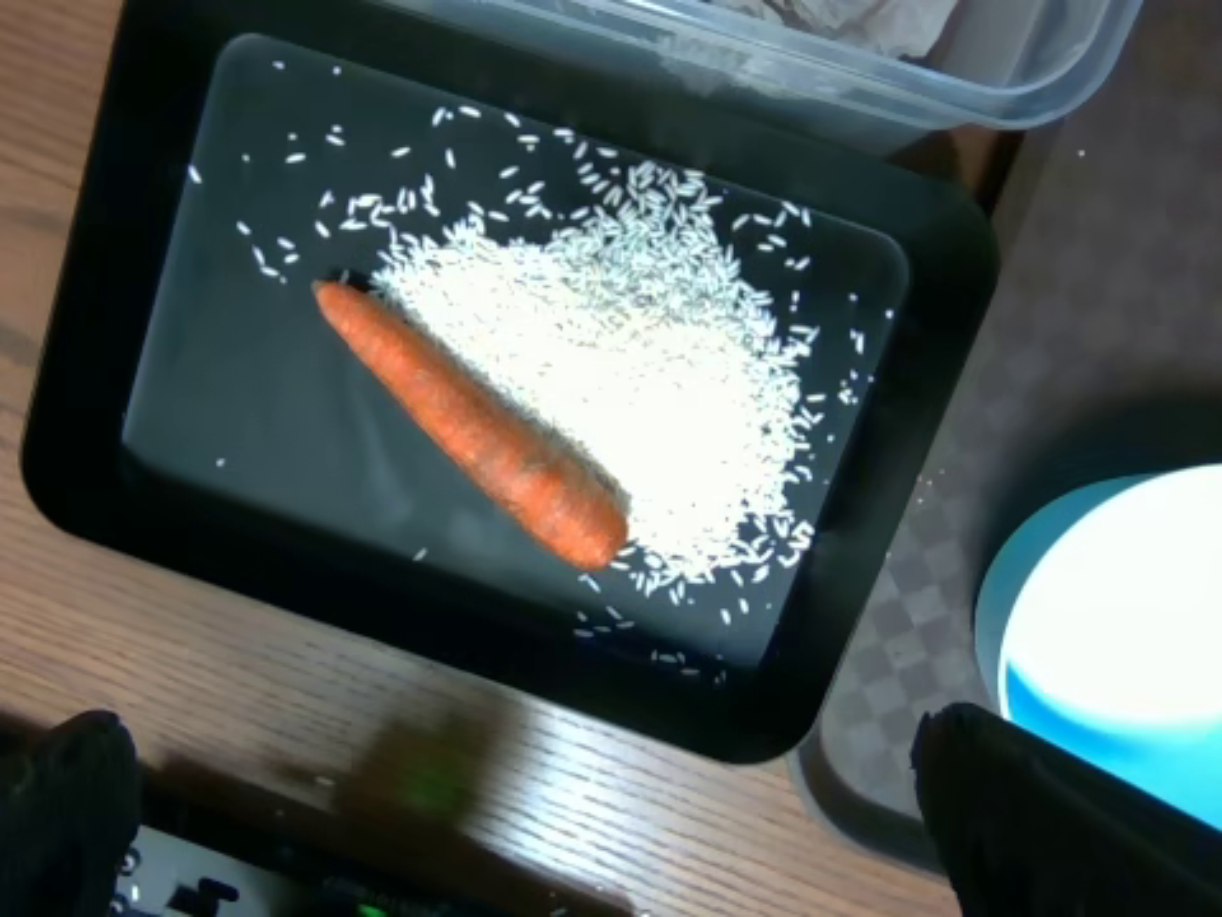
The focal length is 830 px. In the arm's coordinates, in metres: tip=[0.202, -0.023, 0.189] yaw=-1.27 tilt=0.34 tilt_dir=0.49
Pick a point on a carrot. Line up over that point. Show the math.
Carrot: at (510, 459)
Going straight down, the gripper lands at: (554, 503)
Error right in the image: about -0.014 m
Error up in the image: about 0.013 m
Image right, in the arm's axes = (cos(yaw), sin(yaw)) = (cos(-1.27), sin(-1.27)) = (0.296, -0.955)
Image up, in the arm's axes = (-sin(yaw), cos(yaw)) = (0.955, 0.296)
Move = error right * image right + error up * image up = -0.014 * (0.296, -0.955) + 0.013 * (0.955, 0.296) = (0.008, 0.017) m
New position = tip + move = (0.202, -0.023) + (0.008, 0.017) = (0.210, -0.006) m
Distance to move = sqrt(0.008^2 + 0.017^2) = 0.019 m
Lined up before moving (within 0.02 m)? 0.019 < 0.02, so yes
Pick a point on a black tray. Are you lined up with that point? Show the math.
Black tray: at (189, 383)
Going straight down, the gripper lands at: (554, 503)
Error right in the image: about -0.133 m
Error up in the image: about 0.036 m
Image right, in the arm's axes = (cos(yaw), sin(yaw)) = (cos(-1.27), sin(-1.27)) = (0.296, -0.955)
Image up, in the arm's axes = (-sin(yaw), cos(yaw)) = (0.955, 0.296)
Move = error right * image right + error up * image up = -0.133 * (0.296, -0.955) + 0.036 * (0.955, 0.296) = (-0.005, 0.138) m
New position = tip + move = (0.202, -0.023) + (-0.005, 0.138) = (0.197, 0.115) m
Distance to move = sqrt((-0.005)^2 + 0.138^2) = 0.138 m
Lined up (within 0.02 m)? 0.138 >= 0.02, so no
